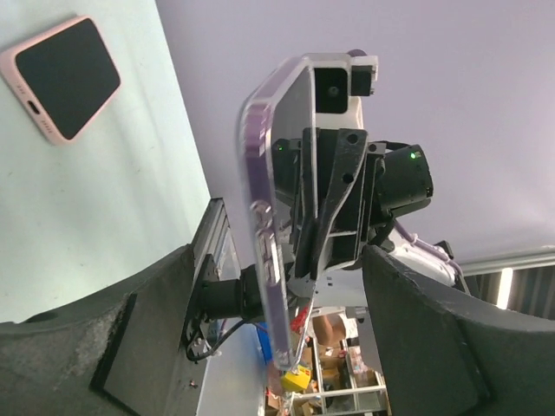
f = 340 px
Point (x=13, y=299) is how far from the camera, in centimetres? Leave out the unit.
21.8
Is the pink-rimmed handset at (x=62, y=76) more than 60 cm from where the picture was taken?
No
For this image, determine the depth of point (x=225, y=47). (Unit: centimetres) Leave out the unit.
67.1
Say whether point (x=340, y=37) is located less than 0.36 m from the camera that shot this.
No
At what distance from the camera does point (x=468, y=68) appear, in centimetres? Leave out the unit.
70.0
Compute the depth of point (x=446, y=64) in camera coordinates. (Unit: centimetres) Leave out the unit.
69.5
